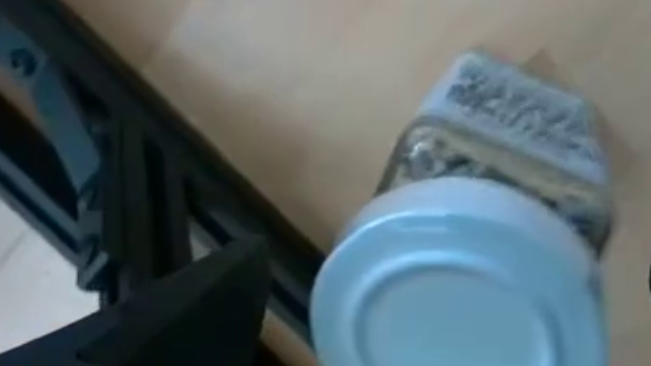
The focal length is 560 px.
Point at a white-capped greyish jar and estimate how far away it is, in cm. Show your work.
Location: (456, 309)
Edge pixels: (375, 198), (606, 336)
Apparent size = √((606 − 375)² + (336 − 198)²) = 269 px
Physical size ≈ 3.9 cm
Distance = focal length × physical size / apparent size = 560 × 3.9 / 269 = 8.1 cm
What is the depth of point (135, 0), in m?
0.197
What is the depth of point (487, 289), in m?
0.079
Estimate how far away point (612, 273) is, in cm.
19.3
